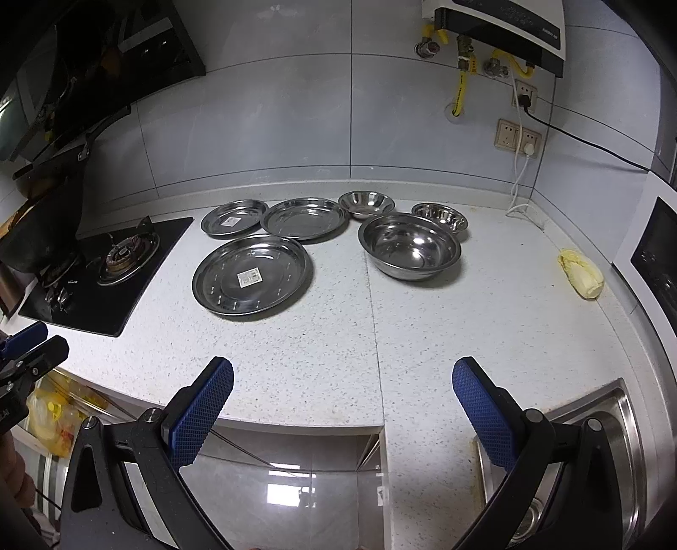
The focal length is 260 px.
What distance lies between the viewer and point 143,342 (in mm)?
320

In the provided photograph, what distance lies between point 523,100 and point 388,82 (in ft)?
1.209

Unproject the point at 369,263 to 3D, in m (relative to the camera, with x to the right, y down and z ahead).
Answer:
(0.051, -0.036, 0.453)

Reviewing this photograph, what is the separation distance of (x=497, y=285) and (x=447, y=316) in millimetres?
141

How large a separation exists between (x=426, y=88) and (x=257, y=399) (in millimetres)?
687

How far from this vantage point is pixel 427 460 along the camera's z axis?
0.717 feet

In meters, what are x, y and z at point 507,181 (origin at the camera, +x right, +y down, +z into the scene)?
(0.490, -0.302, 0.605)

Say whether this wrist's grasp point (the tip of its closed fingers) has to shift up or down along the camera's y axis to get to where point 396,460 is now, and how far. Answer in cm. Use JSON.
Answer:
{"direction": "down", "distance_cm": 14.7}

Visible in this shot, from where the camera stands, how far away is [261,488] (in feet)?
2.443

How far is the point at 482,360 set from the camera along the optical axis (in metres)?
0.305

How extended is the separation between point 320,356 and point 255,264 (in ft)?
0.738

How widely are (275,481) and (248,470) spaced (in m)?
0.121

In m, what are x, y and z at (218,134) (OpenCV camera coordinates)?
(-0.304, -0.377, 0.521)

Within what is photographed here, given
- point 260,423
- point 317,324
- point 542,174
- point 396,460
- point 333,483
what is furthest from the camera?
point 333,483

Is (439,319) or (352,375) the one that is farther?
(439,319)

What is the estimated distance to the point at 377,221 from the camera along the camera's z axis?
46.8cm

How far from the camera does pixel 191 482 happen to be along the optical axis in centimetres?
71.3

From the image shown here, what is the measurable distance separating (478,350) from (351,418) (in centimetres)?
19.7

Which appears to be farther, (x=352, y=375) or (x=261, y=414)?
(x=352, y=375)

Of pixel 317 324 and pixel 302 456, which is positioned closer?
pixel 317 324

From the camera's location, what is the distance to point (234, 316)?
366 mm

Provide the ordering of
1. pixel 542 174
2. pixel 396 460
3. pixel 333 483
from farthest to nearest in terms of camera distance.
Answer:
pixel 333 483 → pixel 542 174 → pixel 396 460

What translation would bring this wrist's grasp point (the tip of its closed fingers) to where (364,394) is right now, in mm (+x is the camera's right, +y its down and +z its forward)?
(26, 90, 151)

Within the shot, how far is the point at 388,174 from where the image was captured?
0.618m

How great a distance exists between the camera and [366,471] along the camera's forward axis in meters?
0.801

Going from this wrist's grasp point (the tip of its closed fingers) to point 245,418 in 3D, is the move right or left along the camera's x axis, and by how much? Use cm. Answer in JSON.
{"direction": "left", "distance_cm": 10.9}

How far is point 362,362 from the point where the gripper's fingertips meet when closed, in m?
0.195
